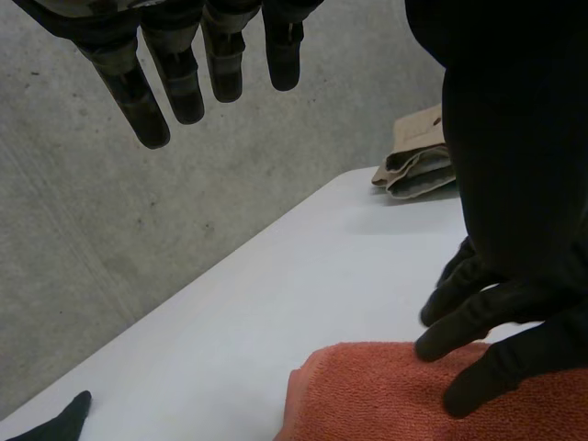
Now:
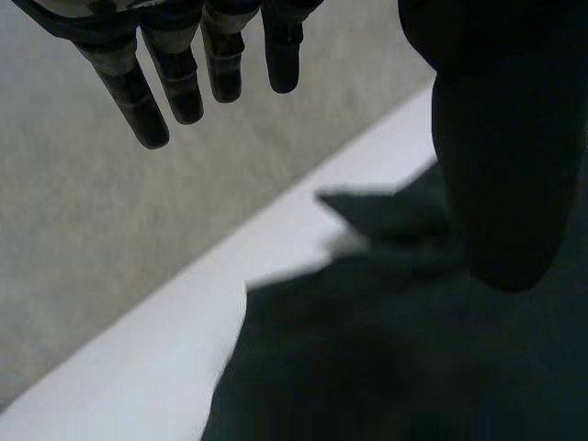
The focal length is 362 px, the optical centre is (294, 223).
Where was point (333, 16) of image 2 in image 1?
[193, 155]
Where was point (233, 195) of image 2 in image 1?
[69, 331]
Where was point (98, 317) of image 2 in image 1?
out of view
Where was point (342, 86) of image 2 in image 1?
[200, 216]
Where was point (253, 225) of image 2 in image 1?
[87, 366]
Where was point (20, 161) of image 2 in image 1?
out of view
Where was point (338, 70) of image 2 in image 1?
[196, 201]
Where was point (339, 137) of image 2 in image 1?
[196, 264]
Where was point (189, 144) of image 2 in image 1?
[16, 280]
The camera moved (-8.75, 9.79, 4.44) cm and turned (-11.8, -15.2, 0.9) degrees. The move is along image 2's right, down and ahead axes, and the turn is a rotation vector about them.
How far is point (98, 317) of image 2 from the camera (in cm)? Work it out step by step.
Same point in image 1: out of view, so can't triangulate
Estimated depth ≈ 55.8 cm
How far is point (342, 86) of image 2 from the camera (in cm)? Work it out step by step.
Same point in image 1: (200, 216)
Lens distortion: small
Corrected for the turn = (200, 216) rotated by (11.8, 15.2, -0.9) degrees = (297, 142)
Shift in y = 142 - 86 = 56 px
Pixels from centre = 142 - 223 = -81 px
Depth = (focal length · move down - pixels from centre · move ahead) / shift = (362 · 9.79 - (-81) · 4.44) / 56 = (3543.98 - (-359.64)) / 56 = 3903.62 / 56 = 69.7 cm
